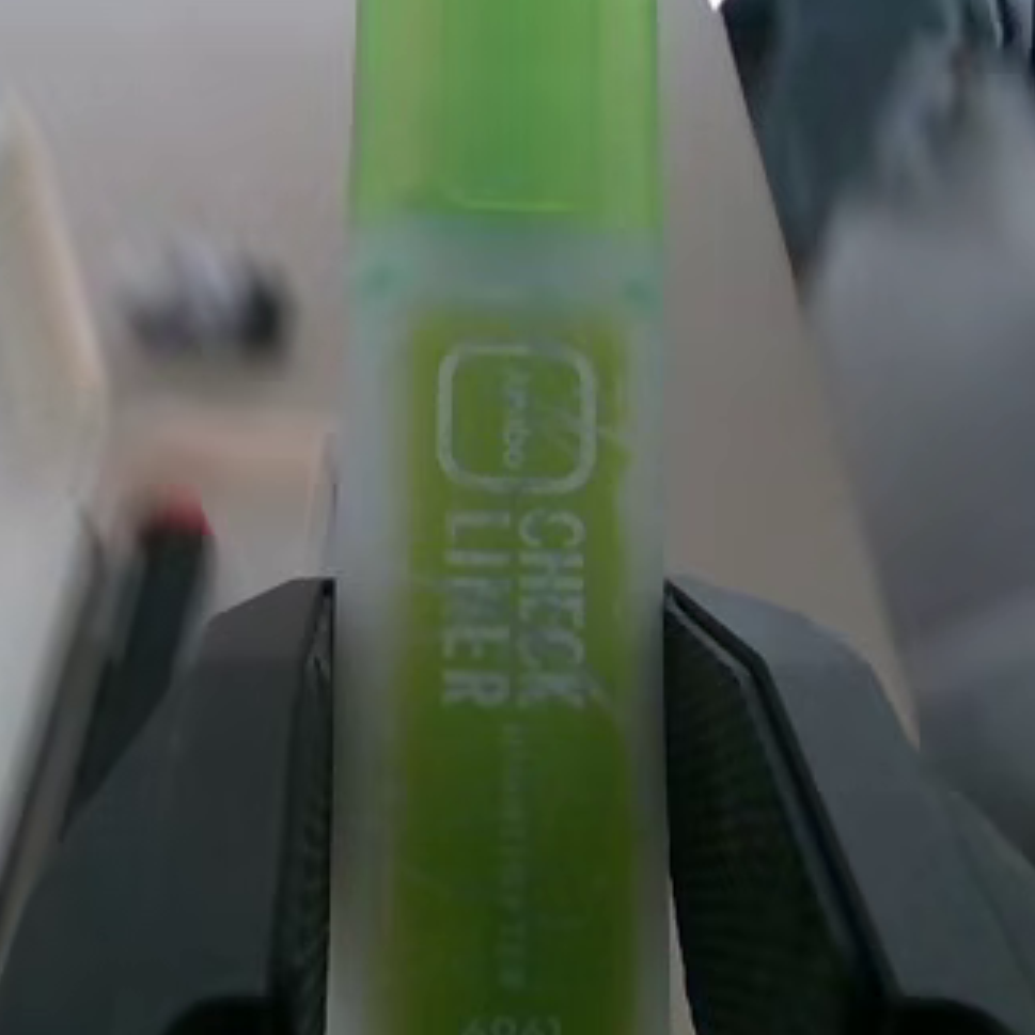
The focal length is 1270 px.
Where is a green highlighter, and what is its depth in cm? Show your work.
Location: (495, 1017)
Endpoints: (341, 575), (658, 575)
Span in pixels = 658 - 341 = 317 px
Physical span ≈ 2.2 cm
Distance from the camera = focal length × physical span / span in pixels = 1270 × 2.2 / 317 = 8.8 cm
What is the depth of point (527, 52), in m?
0.091
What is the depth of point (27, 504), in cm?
26.7
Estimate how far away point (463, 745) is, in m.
0.084
